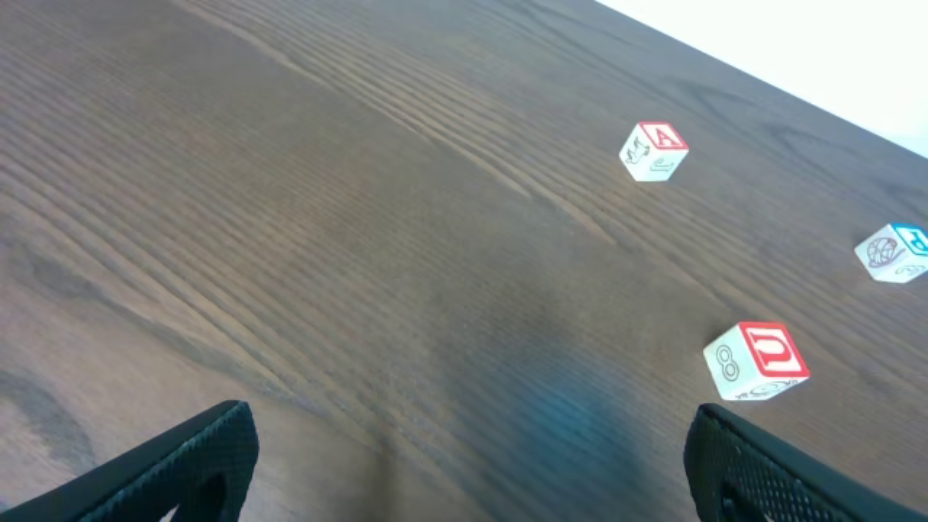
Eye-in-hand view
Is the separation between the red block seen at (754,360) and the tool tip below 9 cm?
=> No.
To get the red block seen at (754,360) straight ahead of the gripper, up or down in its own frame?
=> Down.
